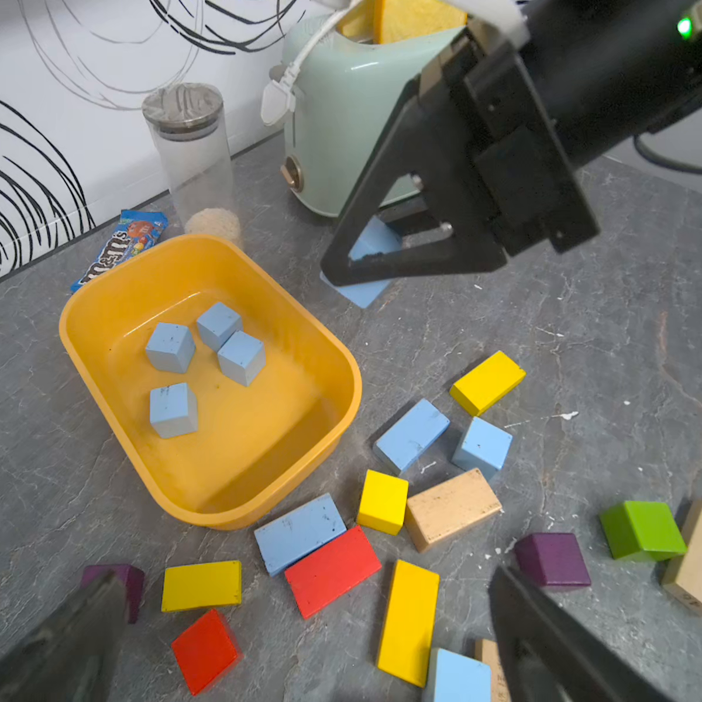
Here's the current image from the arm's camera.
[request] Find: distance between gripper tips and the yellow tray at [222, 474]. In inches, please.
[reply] Roughly 9.1 in
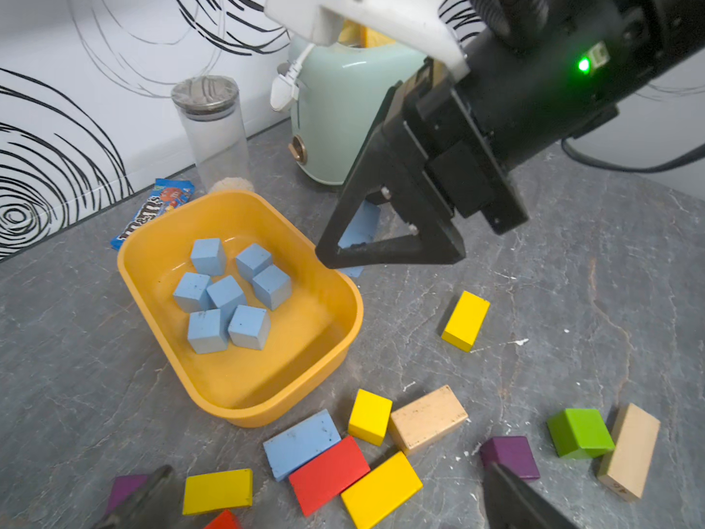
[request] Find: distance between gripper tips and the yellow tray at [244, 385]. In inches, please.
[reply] Roughly 9.3 in
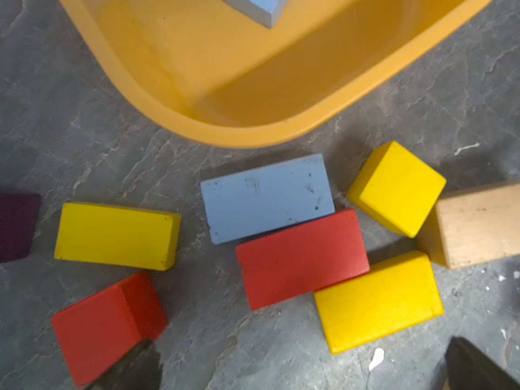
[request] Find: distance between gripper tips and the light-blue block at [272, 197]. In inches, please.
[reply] Roughly 2.6 in
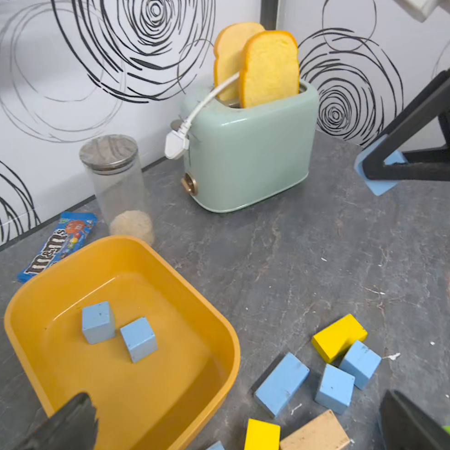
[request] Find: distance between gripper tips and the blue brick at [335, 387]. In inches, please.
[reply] Roughly 10.2 in
